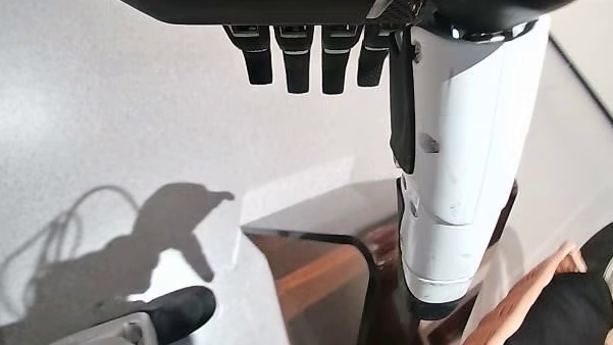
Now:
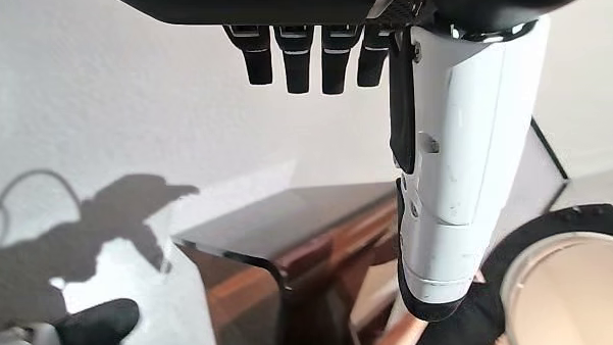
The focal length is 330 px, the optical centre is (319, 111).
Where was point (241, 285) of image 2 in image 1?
[307, 277]
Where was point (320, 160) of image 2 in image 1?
[378, 155]
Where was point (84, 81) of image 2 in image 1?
[159, 82]
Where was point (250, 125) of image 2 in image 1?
[308, 120]
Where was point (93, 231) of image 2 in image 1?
[171, 220]
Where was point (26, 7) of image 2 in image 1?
[108, 18]
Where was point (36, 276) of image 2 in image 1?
[124, 260]
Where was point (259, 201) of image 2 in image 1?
[320, 195]
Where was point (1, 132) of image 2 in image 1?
[92, 129]
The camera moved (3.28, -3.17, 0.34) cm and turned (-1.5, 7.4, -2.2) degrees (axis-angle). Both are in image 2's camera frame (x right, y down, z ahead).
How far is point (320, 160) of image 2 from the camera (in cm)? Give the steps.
In image 1: (378, 155)
Lens distortion: small
With the camera's turn undone = (378, 155) rotated by (1.5, -7.4, 2.2) degrees = (333, 147)
Shift in x = 333 - 320 = 13 px
Pixels from centre = 333 - 319 = 14 px
Depth = (focal length * move right - pixels from centre * move ahead) / shift = (330 * 3.28 - 14 * 0.34) / 13 = (1082.4 - 4.76) / 13 = 1077.64 / 13 = 82.9 cm
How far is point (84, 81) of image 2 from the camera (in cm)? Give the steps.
In image 1: (159, 82)
Lens distortion: small
With the camera's turn undone = (159, 82) rotated by (1.5, -7.4, 2.2) degrees = (103, 63)
Shift in x = 103 - 84 = 19 px
Pixels from centre = 103 - 319 = -216 px
Depth = (focal length * move right - pixels from centre * move ahead) / shift = (330 * 3.28 - (-216) * 0.34) / 19 = (1082.4 - (-73.44)) / 19 = 1155.84 / 19 = 60.8 cm
